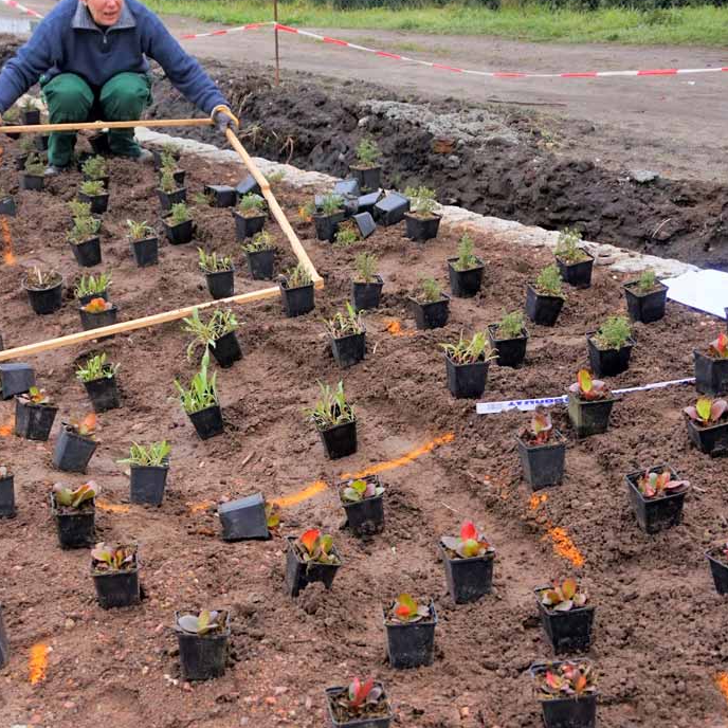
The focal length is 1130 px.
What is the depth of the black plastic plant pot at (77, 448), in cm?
428.5
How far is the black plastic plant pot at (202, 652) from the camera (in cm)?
309.4
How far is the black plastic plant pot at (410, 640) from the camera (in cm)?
312.3
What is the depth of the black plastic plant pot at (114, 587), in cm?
340.2
